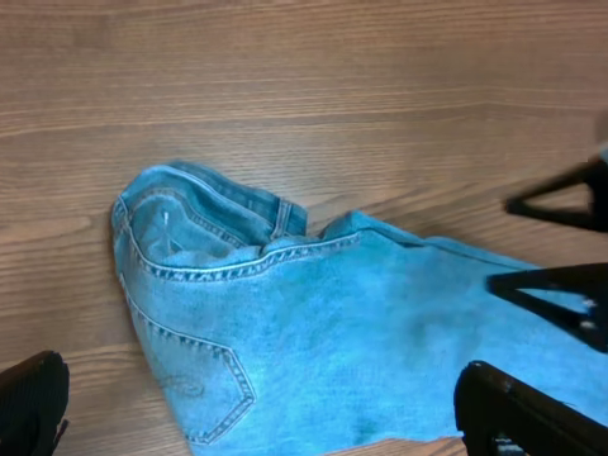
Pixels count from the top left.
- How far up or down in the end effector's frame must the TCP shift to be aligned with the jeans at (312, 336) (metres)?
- Down 0.197m.
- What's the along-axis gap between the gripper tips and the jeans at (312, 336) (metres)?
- About 0.242m.
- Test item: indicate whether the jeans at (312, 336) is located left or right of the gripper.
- Right.
